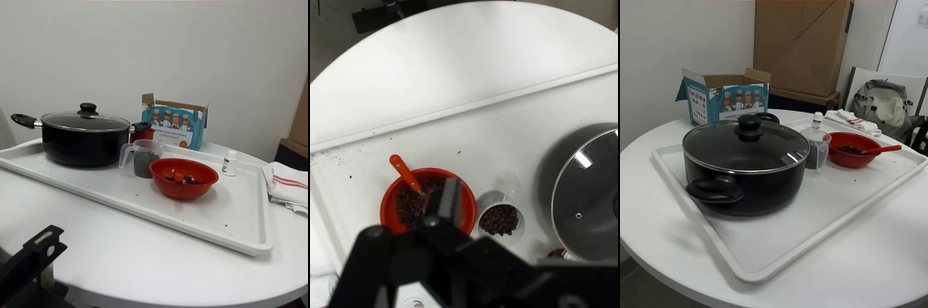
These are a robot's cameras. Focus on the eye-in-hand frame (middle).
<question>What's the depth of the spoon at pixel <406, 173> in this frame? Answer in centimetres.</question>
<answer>Measured from the camera, the spoon at pixel <406, 173> is 49.5 cm away.</answer>
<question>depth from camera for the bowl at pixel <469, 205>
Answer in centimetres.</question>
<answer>The bowl at pixel <469, 205> has a depth from the camera of 54.3 cm.</answer>
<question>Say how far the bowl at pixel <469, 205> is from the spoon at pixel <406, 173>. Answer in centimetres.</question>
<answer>A straight line from the bowl at pixel <469, 205> to the spoon at pixel <406, 173> would be 12.4 cm long.</answer>
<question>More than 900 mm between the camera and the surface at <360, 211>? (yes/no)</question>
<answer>No.</answer>
